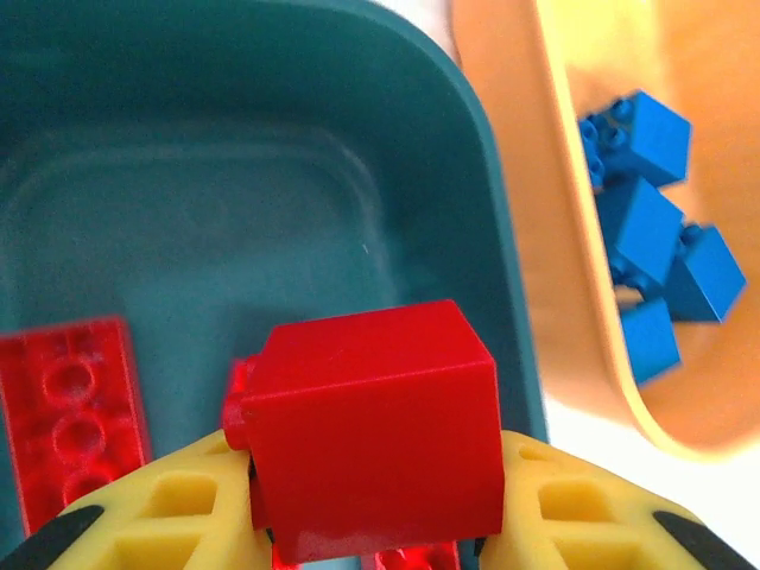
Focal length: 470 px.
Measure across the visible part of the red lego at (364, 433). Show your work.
Real size ≈ 4.4 cm
Edge pixels: (241, 451), (499, 414)
Size in the image = sqrt((499 - 241)^2 + (451 - 414)^2) = 261 px
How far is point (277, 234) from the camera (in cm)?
17.7
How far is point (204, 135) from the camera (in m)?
0.17
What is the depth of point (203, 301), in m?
0.17
